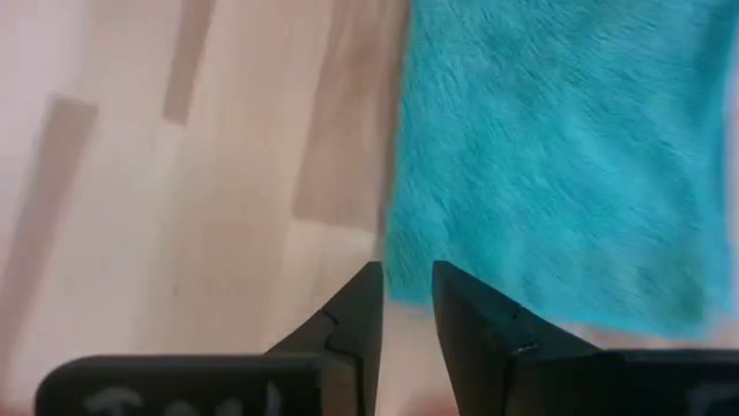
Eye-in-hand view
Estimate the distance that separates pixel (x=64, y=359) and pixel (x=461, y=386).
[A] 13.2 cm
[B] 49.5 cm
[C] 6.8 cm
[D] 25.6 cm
A
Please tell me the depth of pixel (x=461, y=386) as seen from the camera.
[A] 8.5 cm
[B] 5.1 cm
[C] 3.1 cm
A
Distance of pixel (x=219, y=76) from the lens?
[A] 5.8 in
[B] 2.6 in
A
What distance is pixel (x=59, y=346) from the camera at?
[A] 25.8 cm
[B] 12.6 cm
B
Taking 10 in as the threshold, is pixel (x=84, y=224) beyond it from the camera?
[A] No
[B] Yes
A
